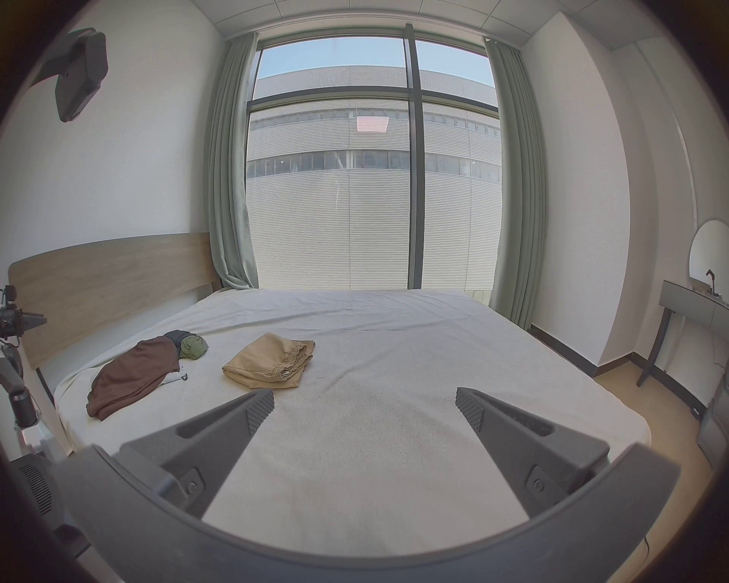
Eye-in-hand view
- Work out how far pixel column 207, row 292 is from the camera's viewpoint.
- 136 cm
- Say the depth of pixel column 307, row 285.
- 162 cm
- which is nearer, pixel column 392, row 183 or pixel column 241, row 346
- Pixel column 241, row 346
